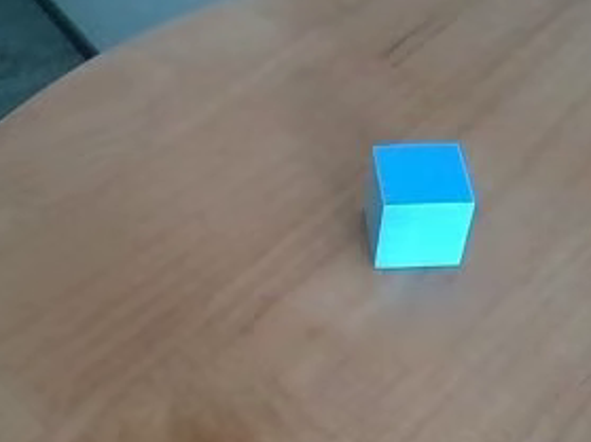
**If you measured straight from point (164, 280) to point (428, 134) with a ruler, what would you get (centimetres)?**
12.6 centimetres.

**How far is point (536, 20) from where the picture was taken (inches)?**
15.8 inches.

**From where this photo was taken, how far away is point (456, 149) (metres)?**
0.291 metres.

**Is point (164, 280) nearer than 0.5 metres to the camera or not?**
Yep.

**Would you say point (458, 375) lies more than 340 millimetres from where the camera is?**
Nope.

